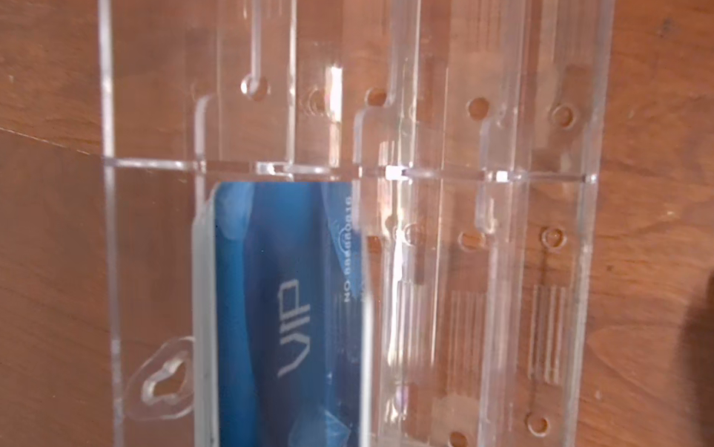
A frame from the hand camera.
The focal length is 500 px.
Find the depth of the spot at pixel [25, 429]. 11.2 inches
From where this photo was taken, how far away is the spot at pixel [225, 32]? 8.4 inches
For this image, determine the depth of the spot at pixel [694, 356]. 6.3 inches
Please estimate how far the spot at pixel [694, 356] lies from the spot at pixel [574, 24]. 4.3 inches
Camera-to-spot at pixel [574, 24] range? 6.5 inches
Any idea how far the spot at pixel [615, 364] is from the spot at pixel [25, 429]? 12.2 inches
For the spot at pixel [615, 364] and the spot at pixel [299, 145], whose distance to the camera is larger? the spot at pixel [299, 145]
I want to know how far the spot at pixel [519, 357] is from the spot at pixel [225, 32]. 6.7 inches
